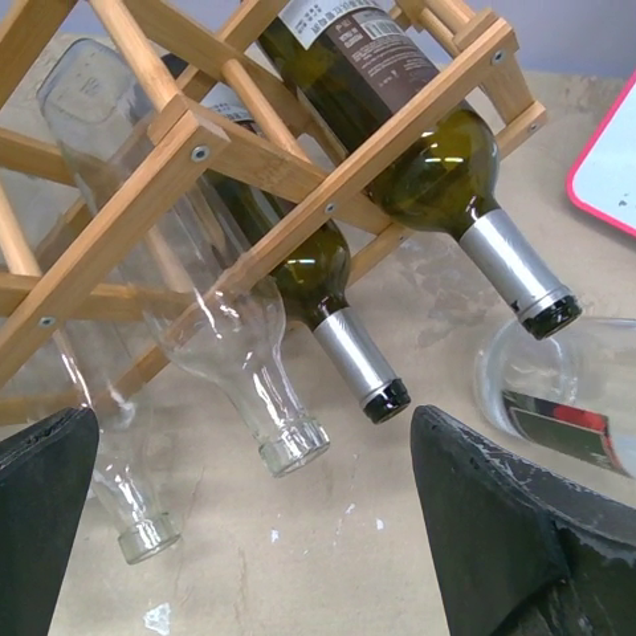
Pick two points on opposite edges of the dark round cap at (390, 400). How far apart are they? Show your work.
Real size ≈ 2.7 cm
Edges: (370, 419), (405, 388)
Size in pixels = sqrt((405 - 370)^2 + (419 - 388)^2) = 47 px
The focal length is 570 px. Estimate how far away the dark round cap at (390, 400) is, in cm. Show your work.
Distance from the camera = focal length * real size / size in pixels = 570 * 2.7 / 47 = 32.7 cm
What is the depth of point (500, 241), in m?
0.30
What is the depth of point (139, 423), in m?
0.39
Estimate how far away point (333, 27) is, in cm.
32.4
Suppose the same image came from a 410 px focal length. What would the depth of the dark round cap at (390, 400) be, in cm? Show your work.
Distance from the camera = focal length * real size / size in pixels = 410 * 2.7 / 47 = 23.6 cm
